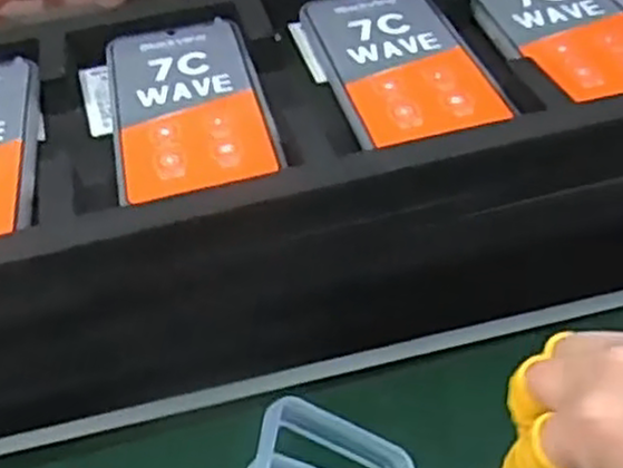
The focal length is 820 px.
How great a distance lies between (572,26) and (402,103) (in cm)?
11.7

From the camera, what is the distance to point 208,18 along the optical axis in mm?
491

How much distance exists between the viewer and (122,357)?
1.297ft

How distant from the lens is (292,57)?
0.473 m

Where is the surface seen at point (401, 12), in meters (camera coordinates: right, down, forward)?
(0.053, -0.129, 0.478)

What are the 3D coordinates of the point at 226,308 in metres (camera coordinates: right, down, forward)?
(-0.040, 0.035, 0.390)

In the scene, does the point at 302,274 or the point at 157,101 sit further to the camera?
the point at 157,101

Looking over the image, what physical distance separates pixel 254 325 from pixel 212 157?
0.085m

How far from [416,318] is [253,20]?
0.195 meters

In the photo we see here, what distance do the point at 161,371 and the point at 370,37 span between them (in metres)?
0.216

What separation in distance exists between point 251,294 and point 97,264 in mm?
76

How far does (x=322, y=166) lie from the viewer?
35.8 cm

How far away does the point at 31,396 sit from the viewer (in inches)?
15.65

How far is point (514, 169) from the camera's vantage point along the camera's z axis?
0.368 metres

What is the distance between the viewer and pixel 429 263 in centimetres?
39.8

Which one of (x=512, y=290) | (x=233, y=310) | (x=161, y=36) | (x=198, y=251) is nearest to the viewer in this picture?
(x=198, y=251)

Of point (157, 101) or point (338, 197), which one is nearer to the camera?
point (338, 197)

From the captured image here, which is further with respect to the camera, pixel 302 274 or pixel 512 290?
pixel 512 290

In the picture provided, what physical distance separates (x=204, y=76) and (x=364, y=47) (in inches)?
3.55

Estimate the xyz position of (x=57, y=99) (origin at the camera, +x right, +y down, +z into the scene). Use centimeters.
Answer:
(-14.1, -7.4, 45.9)

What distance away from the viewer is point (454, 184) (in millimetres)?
365

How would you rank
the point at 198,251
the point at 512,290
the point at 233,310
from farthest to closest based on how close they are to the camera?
the point at 512,290 → the point at 233,310 → the point at 198,251

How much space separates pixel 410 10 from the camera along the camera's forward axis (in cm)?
48.0
